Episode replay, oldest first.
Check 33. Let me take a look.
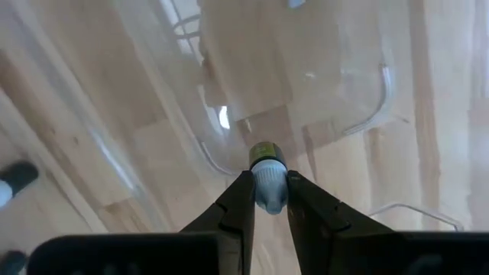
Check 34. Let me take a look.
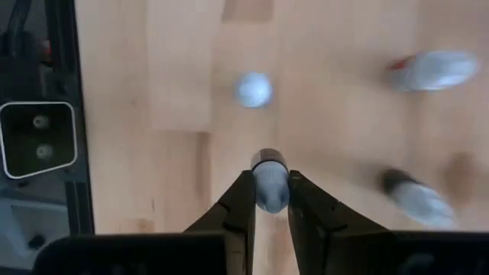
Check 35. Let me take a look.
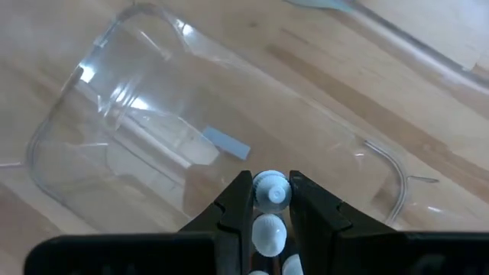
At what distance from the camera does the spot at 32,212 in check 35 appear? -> 16.8 cm, roughly.
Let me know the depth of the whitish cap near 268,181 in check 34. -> I'd estimate 9.6 cm.
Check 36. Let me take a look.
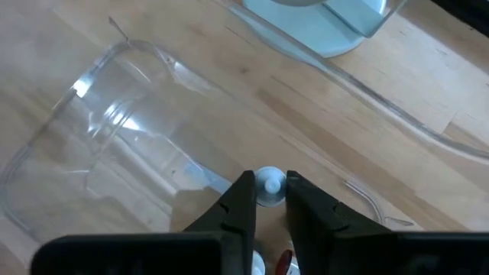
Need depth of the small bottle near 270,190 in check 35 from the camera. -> It's roughly 9.8 cm from the lens.
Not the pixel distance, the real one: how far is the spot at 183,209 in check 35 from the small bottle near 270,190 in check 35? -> roughly 8.7 cm
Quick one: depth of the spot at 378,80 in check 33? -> I'd estimate 17.8 cm.
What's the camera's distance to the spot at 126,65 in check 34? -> 16.7 cm from the camera.
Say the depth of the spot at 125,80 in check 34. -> It's 16.9 cm away.
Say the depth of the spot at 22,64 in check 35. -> Roughly 17.4 cm.
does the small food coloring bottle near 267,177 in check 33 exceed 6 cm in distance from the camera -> yep
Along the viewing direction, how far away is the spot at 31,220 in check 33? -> About 19.4 cm from the camera.
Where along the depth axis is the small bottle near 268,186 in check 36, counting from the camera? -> Its depth is about 10.5 cm.
